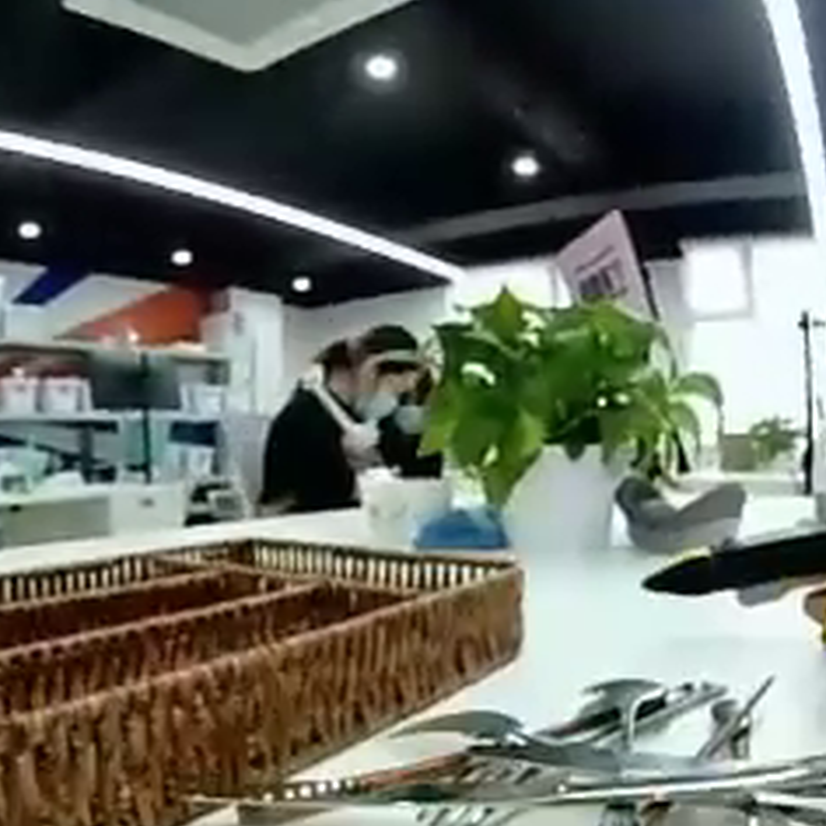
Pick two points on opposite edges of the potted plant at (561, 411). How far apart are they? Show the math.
Real size ≈ 25.2 cm
Edge pixels: (465, 315), (621, 471)
Size in the image = √((621 − 465)² + (471 − 315)²) = 221 px
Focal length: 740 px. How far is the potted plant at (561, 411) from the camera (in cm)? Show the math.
Distance from the camera = focal length × real size ÷ size in the image = 740 × 25.2 ÷ 221 = 84.4 cm
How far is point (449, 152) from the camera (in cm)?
380.6
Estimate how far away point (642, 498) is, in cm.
84.7
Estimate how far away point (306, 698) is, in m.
0.274
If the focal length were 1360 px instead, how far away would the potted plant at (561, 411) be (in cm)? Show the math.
Distance from the camera = focal length × real size ÷ size in the image = 1360 × 25.2 ÷ 221 = 155.1 cm
